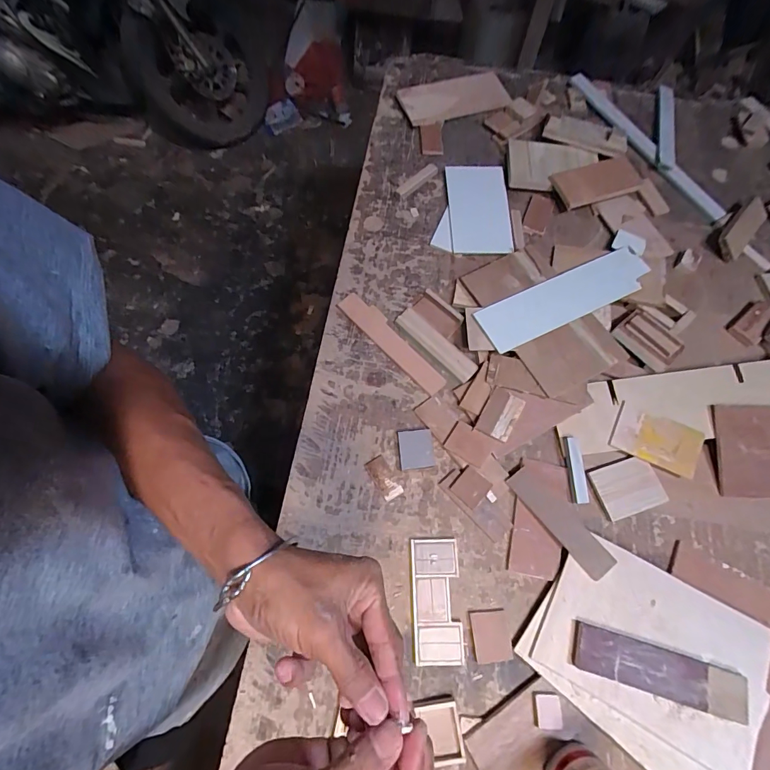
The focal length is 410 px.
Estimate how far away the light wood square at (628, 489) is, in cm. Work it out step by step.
Edges: (597, 498), (657, 476)
Real size ≈ 9.8 cm
Size in the image = √((657 − 597)² + (498 − 476)²) = 64 px
Distance from the camera = focal length × real size ÷ size in the image = 410 × 9.8 ÷ 64 = 62.8 cm
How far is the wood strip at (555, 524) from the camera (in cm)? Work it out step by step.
Edges: (516, 471), (609, 571)
Real size ≈ 19.9 cm
Size in the image = √((609 − 516)² + (571 − 471)²) = 137 px
Distance from the camera = focal length × real size ÷ size in the image = 410 × 19.9 ÷ 137 = 59.6 cm
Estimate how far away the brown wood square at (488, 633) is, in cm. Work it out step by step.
Edges: (487, 610), (495, 663)
Real size ≈ 7.3 cm
Size in the image = √((495 − 487)² + (663 − 610)²) = 54 px
Distance from the camera = focal length × real size ÷ size in the image = 410 × 7.3 ÷ 54 = 55.4 cm
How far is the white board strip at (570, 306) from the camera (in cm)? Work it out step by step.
Edges: (486, 335), (647, 264)
Real size ≈ 30.3 cm
Size in the image = √((647 − 486)² + (335 − 264)²) = 176 px
Distance from the camera = focal length × real size ÷ size in the image = 410 × 30.3 ÷ 176 = 70.6 cm
